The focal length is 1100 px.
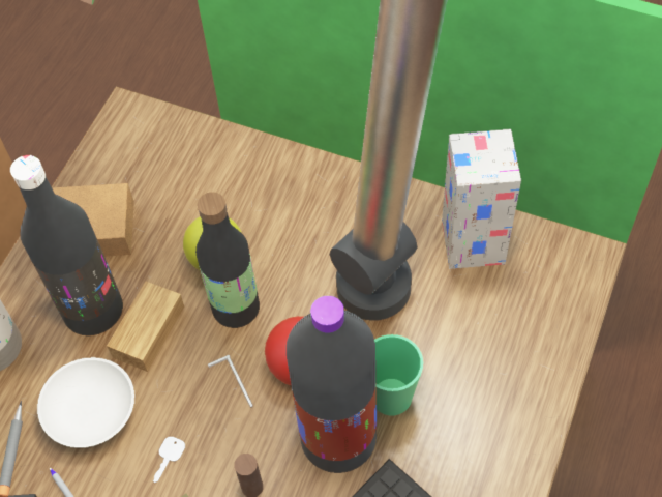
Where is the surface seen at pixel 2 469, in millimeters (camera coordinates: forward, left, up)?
(1255, 373, -251)

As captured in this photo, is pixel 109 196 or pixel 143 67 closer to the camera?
pixel 109 196

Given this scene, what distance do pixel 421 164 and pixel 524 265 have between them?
1.771ft

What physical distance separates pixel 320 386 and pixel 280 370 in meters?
0.214

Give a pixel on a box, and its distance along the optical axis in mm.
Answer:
(480, 198), 1248 mm

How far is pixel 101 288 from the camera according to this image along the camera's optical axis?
1287mm

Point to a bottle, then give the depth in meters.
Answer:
[333,386], 1.048 meters

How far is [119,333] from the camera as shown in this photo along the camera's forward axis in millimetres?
1316

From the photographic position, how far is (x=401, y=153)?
41.44 inches

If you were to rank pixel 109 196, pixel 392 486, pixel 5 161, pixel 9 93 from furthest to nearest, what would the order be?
pixel 9 93 > pixel 5 161 > pixel 109 196 > pixel 392 486

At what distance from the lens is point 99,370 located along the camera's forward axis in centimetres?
131.0

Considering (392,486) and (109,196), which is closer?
(392,486)

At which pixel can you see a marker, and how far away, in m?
[10, 454], 1.263 m

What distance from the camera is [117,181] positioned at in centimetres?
147.1

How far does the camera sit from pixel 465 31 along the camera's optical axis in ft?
5.155

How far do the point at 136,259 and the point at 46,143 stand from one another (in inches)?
48.64

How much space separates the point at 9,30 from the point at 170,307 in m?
1.639

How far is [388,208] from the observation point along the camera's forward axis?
114.8 centimetres

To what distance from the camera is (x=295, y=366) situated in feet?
3.466

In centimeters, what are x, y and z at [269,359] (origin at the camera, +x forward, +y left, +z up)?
(126.7, 7.1, -12.8)
